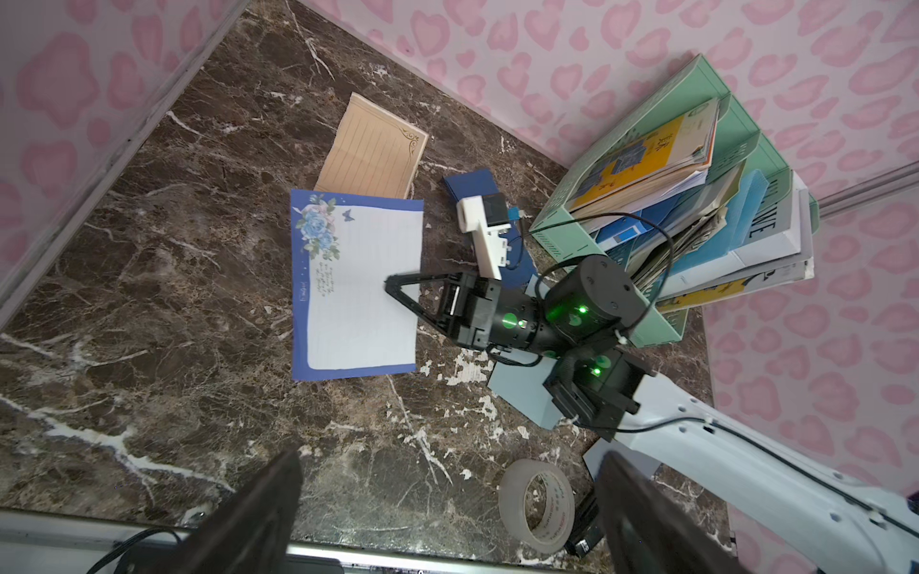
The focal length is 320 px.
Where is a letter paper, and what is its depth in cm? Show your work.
Position in the image: (357, 288)
Opposite edges: (357, 195), (357, 376)
Size in the image = 376 - 195 = 181 px
True size ≈ 17.1 cm
Depth = focal length * true size / size in the image = 320 * 17.1 / 181 = 30.2 cm
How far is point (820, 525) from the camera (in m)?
0.227
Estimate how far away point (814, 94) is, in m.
0.554
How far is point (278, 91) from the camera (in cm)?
48.5
